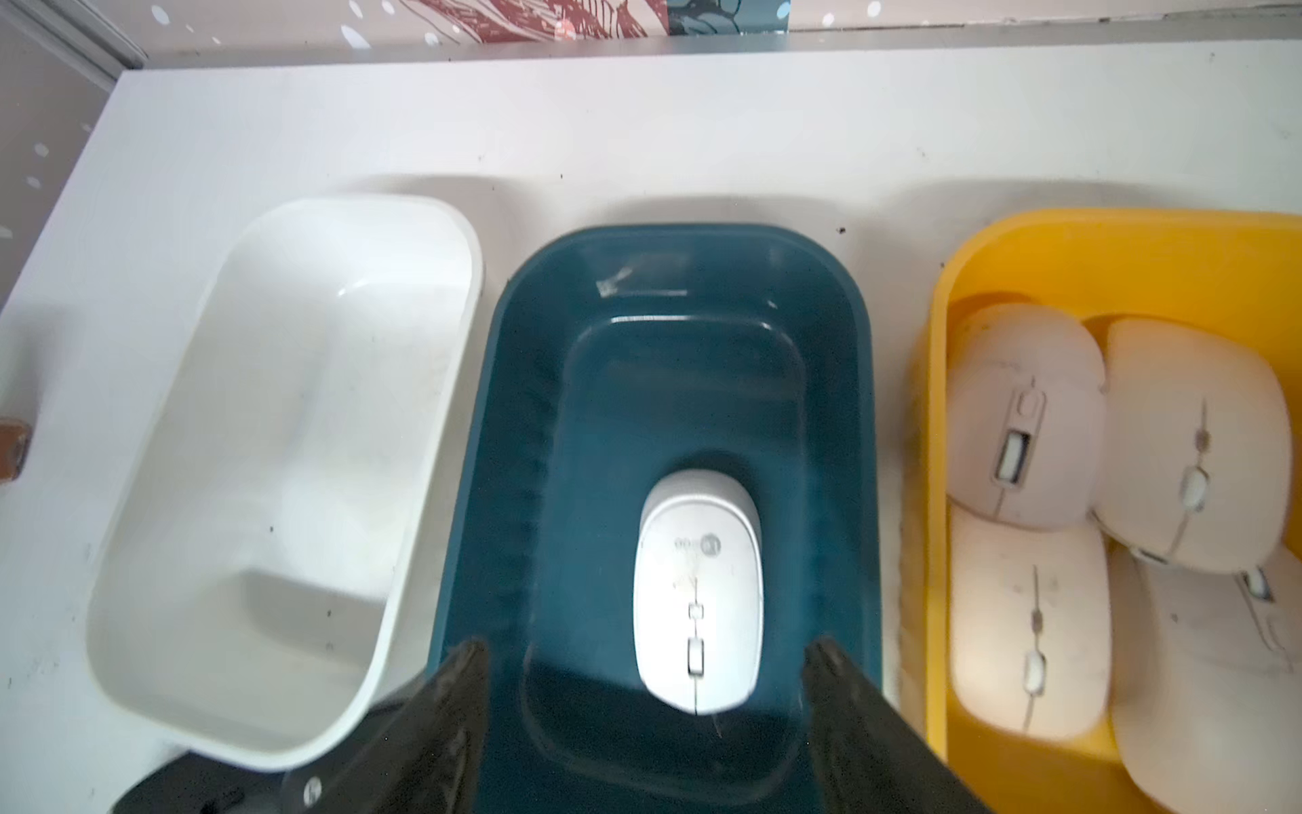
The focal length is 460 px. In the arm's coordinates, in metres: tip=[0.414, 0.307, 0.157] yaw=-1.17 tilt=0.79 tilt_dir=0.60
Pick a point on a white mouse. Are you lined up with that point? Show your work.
White mouse: at (697, 592)
Going straight down, the gripper lands at: (698, 608)
Error right in the image ≈ -0.001 m
Error up in the image ≈ 0.006 m
Image right, in the arm's axes = (cos(yaw), sin(yaw)) = (cos(-1.17), sin(-1.17)) = (0.390, -0.921)
Image up, in the arm's axes = (-sin(yaw), cos(yaw)) = (0.921, 0.390)
Move = error right × image right + error up × image up = -0.001 × (0.390, -0.921) + 0.006 × (0.921, 0.390) = (0.005, 0.003) m
New position = tip + move = (0.414, 0.307) + (0.005, 0.003) = (0.419, 0.310) m
Distance to move = √(0.005² + 0.003²) = 0.006 m
Lined up (within 0.02 m)? 0.006 < 0.02, so yes
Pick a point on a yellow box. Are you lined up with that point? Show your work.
Yellow box: at (1128, 246)
Going straight down, the gripper lands at: (698, 608)
Error right in the image ≈ 0.178 m
Error up in the image ≈ 0.133 m
Image right, in the arm's axes = (cos(yaw), sin(yaw)) = (cos(-1.17), sin(-1.17)) = (0.390, -0.921)
Image up, in the arm's axes = (-sin(yaw), cos(yaw)) = (0.921, 0.390)
Move = error right × image right + error up × image up = 0.178 × (0.390, -0.921) + 0.133 × (0.921, 0.390) = (0.192, -0.112) m
New position = tip + move = (0.414, 0.307) + (0.192, -0.112) = (0.606, 0.195) m
Distance to move = √(0.192² + (-0.112)²) = 0.222 m
Lined up (within 0.02 m)? 0.222 ≥ 0.02, so no
